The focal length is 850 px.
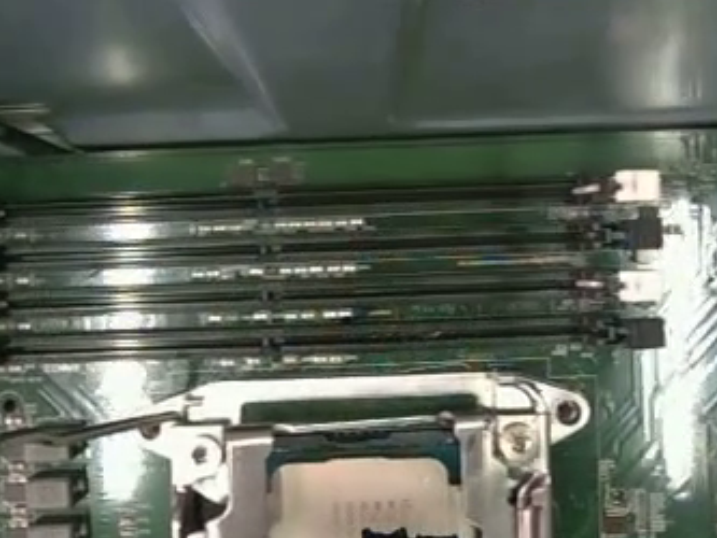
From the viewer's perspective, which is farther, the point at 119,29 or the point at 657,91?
the point at 657,91

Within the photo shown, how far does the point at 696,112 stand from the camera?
0.174m

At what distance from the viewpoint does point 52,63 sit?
125 mm

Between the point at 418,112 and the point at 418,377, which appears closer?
the point at 418,112

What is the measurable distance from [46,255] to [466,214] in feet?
0.312

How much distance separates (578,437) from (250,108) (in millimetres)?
105

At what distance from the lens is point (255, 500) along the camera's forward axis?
0.189 metres

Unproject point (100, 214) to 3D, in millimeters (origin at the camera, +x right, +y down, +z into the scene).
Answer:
(-58, -12, 192)

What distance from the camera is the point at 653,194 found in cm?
17.6

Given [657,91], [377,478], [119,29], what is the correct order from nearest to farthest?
[119,29] → [657,91] → [377,478]

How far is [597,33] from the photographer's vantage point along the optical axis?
108 mm

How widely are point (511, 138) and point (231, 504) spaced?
101 mm

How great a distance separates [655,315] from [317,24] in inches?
4.32

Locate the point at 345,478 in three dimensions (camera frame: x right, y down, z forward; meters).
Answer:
(-0.003, 0.046, 0.187)

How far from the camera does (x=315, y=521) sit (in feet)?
0.616

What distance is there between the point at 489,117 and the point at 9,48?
0.093 m

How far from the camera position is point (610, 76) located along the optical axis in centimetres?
13.7

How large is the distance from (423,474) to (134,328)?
7.2 centimetres

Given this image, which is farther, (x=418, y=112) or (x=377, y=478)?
(x=377, y=478)

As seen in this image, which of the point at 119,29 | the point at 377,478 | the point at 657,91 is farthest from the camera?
the point at 377,478

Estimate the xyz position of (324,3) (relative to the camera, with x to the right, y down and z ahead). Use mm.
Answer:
(-4, -29, 93)

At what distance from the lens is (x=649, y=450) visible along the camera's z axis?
0.195m

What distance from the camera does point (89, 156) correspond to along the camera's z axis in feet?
0.635
